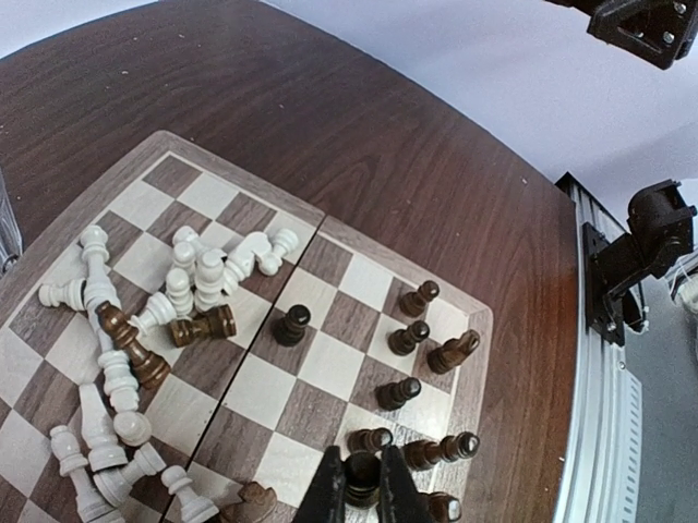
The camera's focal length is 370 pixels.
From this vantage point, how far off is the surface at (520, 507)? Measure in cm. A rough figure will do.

Close to 21 cm.

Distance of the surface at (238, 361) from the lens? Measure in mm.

It's about 173 mm away.

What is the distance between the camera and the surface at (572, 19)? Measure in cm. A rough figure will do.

Estimated at 38 cm.

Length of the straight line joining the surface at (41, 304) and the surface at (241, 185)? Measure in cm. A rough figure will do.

Roughly 15 cm in a straight line.

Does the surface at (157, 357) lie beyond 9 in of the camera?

no

